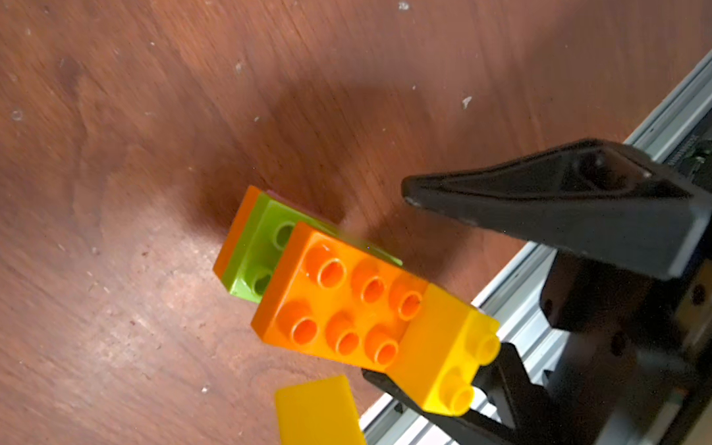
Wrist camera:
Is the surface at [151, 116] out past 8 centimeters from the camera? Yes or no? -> Yes.
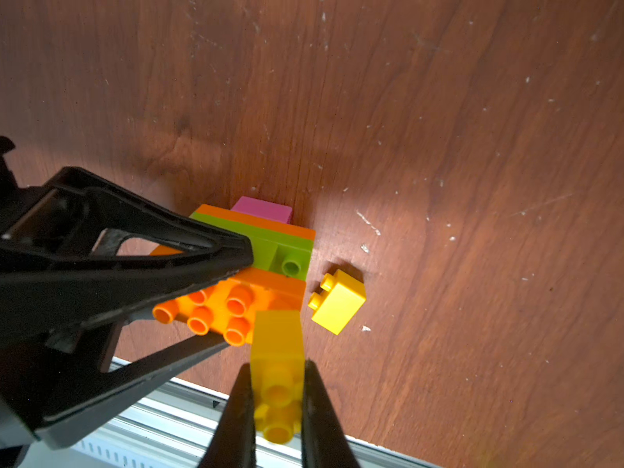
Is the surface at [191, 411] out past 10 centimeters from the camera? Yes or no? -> Yes.
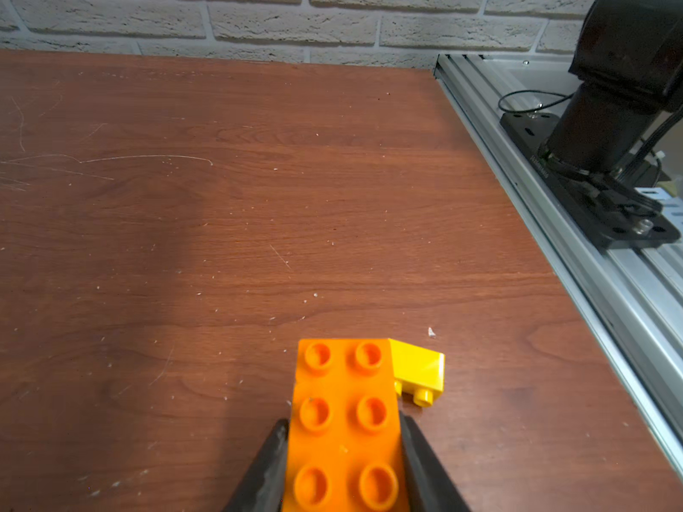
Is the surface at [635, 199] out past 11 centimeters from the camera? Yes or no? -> Yes.
